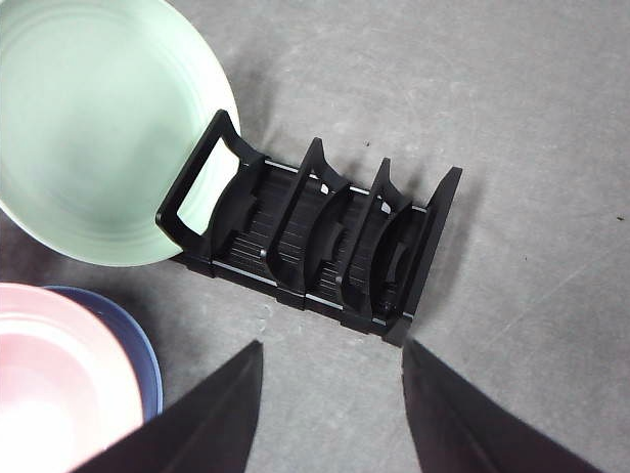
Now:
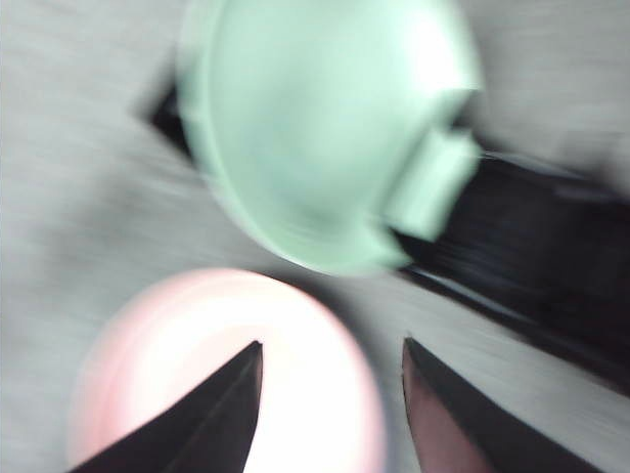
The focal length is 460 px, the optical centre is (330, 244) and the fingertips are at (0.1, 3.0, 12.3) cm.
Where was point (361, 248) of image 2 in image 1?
[155, 243]
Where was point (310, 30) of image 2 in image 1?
[90, 66]
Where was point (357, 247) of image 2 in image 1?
[151, 242]
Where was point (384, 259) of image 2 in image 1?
[174, 251]
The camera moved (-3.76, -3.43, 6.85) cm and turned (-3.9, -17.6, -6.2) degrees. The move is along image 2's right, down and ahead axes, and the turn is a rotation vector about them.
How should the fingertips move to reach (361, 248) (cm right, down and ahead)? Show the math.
Match in image 1: (155, 243)
Lens distortion: small
Corrected for the turn = (155, 243) rotated by (3.9, 17.6, 6.2) degrees = (306, 202)
Shift in x = 306 - 361 = -55 px
Pixels from centre = 306 - 330 = -24 px
Depth = (focal length * move right - pixels from centre * move ahead) / shift = (460 * (-3.76) - (-24) * 6.85) / (-55) = (-1729.6 - (-164.4)) / (-55) = -1565.2 / (-55) = 28.5 cm
Right of the camera = (x - centre x) * depth / focal length = (361 - 330) * 28.5 / 460 = 1.9 cm
Down from the camera = (y - centre y) * depth / focal length = (248 - 244) * 28.5 / 460 = 0.2 cm
From the fingertips = (right, down, depth) - fingertips = (1.9, 0.2, 28.5) - (0.1, 3.0, 12.3) = (1.8, -2.8, 16.2) cm
Would closing now pinch that exact spot? no
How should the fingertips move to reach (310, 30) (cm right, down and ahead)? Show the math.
Match in image 1: (90, 66)
Lens distortion: small
Corrected for the turn = (90, 66) rotated by (3.9, 17.6, 6.2) degrees = (265, 32)
Shift in x = 265 - 310 = -45 px
Pixels from centre = 265 - 330 = -65 px
Depth = (focal length * move right - pixels from centre * move ahead) / shift = (460 * (-3.76) - (-65) * 6.85) / (-45) = (-1729.6 - (-445.25)) / (-45) = -1284.35 / (-45) = 28.5 cm
Right of the camera = (x - centre x) * depth / focal length = (310 - 330) * 28.5 / 460 = -1.2 cm
Down from the camera = (y - centre y) * depth / focal length = (30 - 244) * 28.5 / 460 = -13.3 cm
From the fingertips = (right, down, depth) - fingertips = (-1.2, -13.3, 28.5) - (0.1, 3.0, 12.3) = (-1.3, -16.3, 16.2) cm
Would closing now pinch that exact spot? no
